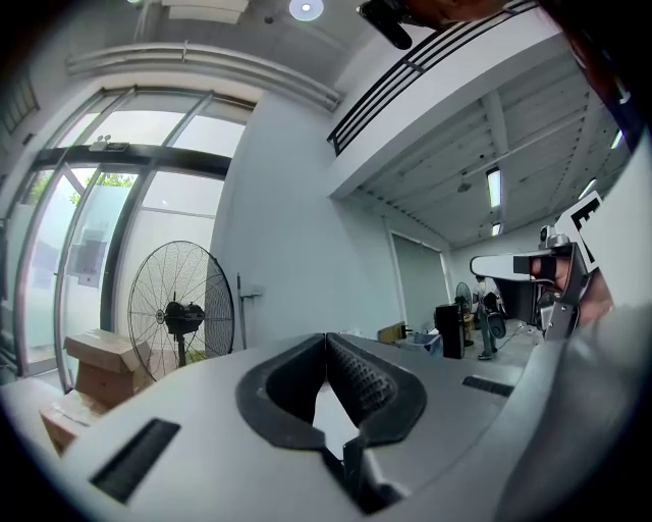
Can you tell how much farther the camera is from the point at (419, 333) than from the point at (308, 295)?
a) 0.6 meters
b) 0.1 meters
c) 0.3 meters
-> a
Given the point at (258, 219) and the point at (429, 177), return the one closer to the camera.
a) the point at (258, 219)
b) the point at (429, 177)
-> a
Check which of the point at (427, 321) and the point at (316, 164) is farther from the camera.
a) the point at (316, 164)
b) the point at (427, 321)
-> b
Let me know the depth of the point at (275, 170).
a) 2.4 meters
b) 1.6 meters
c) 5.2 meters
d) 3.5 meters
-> b
